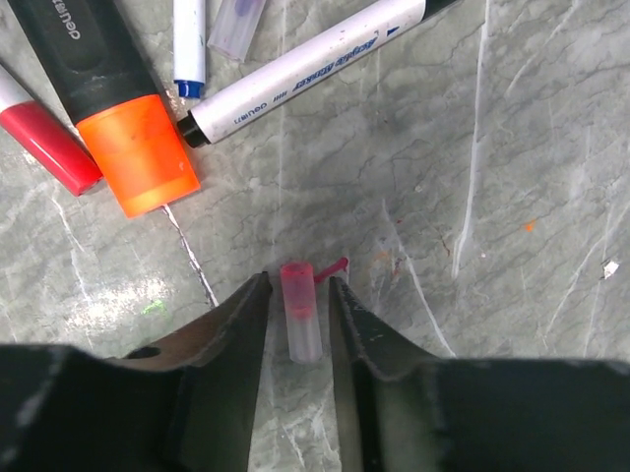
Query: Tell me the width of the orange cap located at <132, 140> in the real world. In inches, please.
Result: My estimate is 1 in.
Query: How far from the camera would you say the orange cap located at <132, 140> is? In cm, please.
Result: Close to 12 cm.
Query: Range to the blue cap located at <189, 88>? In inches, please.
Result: It's roughly 5 in from the lens.
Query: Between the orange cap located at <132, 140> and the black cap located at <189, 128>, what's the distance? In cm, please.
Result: Roughly 2 cm.
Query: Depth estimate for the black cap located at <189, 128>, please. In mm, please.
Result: The depth is 125 mm.
